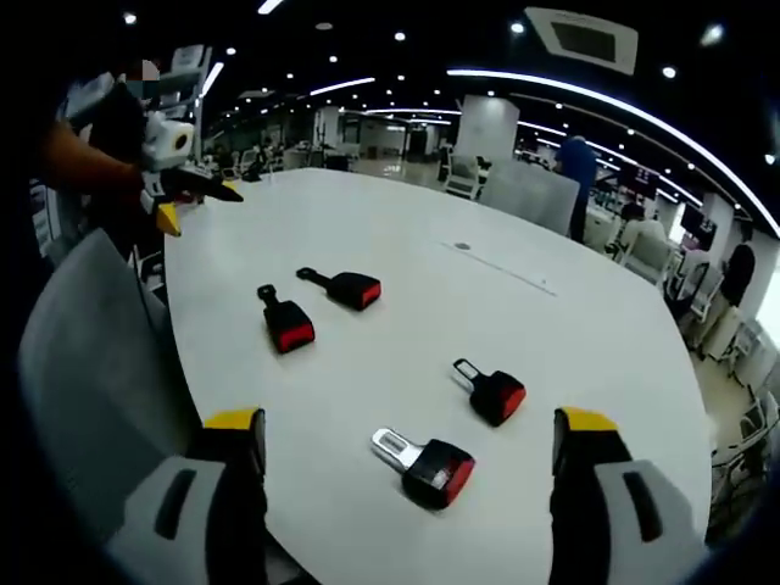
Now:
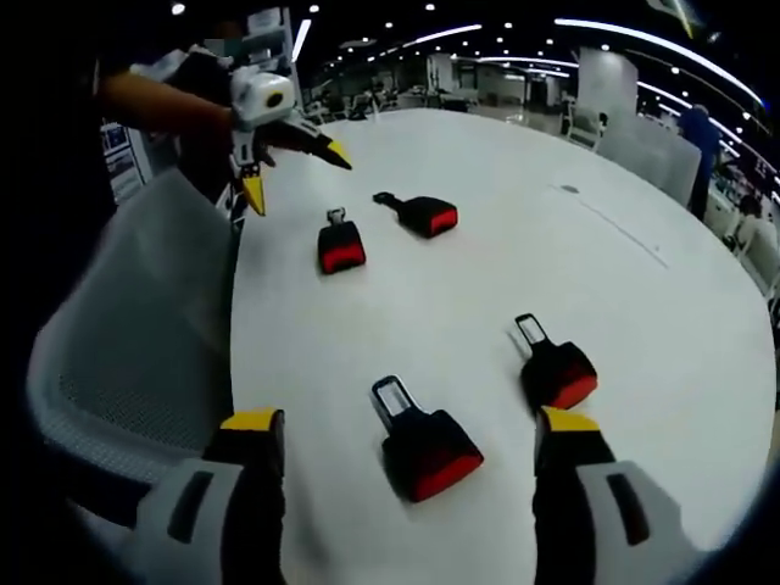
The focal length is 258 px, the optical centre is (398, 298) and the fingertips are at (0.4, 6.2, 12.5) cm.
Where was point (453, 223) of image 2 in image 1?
[378, 295]
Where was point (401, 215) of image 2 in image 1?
[329, 290]
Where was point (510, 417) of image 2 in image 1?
[474, 435]
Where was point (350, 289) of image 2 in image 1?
[309, 365]
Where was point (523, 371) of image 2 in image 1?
[471, 400]
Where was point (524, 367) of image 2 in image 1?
[471, 397]
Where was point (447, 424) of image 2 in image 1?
[444, 447]
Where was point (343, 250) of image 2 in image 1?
[296, 330]
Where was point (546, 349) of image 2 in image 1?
[482, 380]
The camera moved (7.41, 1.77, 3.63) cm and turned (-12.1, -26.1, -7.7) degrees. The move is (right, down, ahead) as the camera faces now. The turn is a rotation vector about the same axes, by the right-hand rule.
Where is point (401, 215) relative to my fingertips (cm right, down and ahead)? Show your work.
Same point in image 1: (329, 290)
Lens distortion: small
With the camera's turn undone = (329, 290) rotated by (12.1, 26.1, 7.7) degrees = (454, 233)
Parallax in x = 454 - 401 = 53 px
Pixels from centre = 454 - 398 = 56 px
Depth = (focal length · move right - pixels from centre · move ahead) / parallax = (258 · 7.41 - 56 · 3.63) / 53 = (1911.78 - 203.28) / 53 = 1708.5 / 53 = 32.2 cm
Right of the camera ≈ 0.3 cm
Down from the camera ≈ -10.9 cm
From the fingertips = (right, down, depth) - fingertips = (0.3, -10.9, 32.2) - (0.4, 6.2, 12.5) = (-0.1, -17.1, 19.7) cm
Between the fingers? no
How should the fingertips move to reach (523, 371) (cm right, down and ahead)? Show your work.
Same point in image 1: (471, 400)
Lens distortion: too large to triangulate
Estimated depth ≈ 16.7 cm
Right of the camera ≈ 9.1 cm
Down from the camera ≈ 5.3 cm
From the fingertips = (right, down, depth) - fingertips = (9.1, 5.3, 16.7) - (0.4, 6.2, 12.5) = (8.7, -0.9, 4.2) cm
Between the fingers? no
